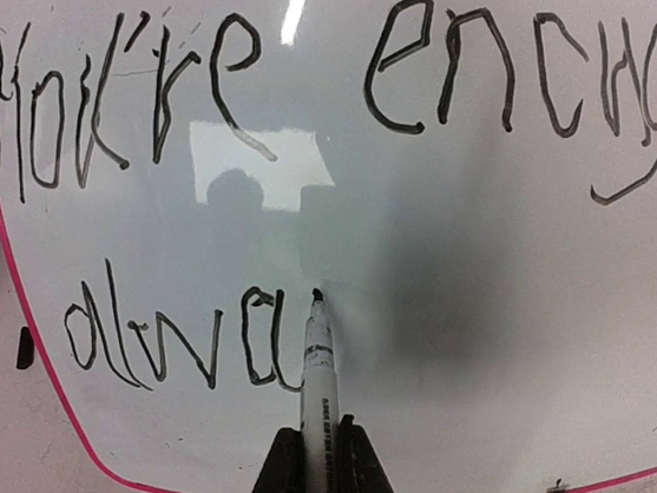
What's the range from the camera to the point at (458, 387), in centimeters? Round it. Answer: 15 cm
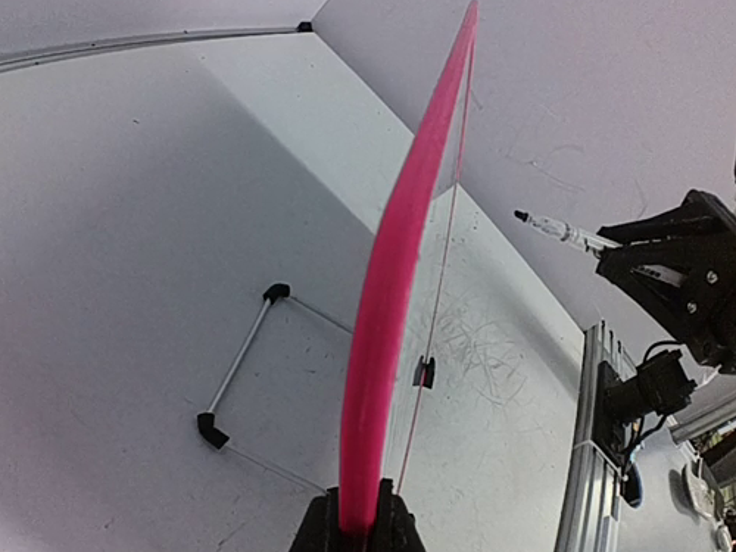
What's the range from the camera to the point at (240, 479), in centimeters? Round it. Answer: 31 cm
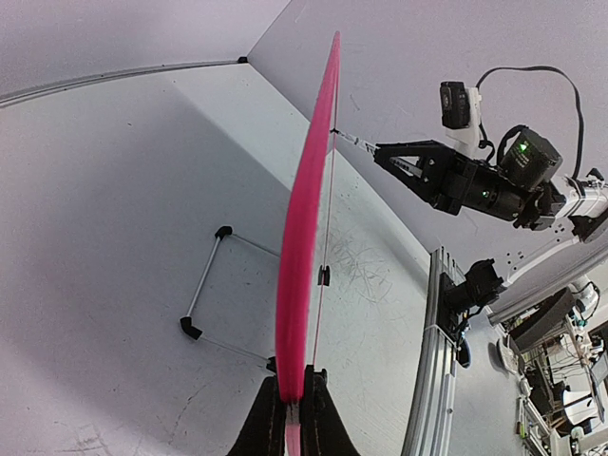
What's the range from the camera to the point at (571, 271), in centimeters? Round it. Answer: 69 cm
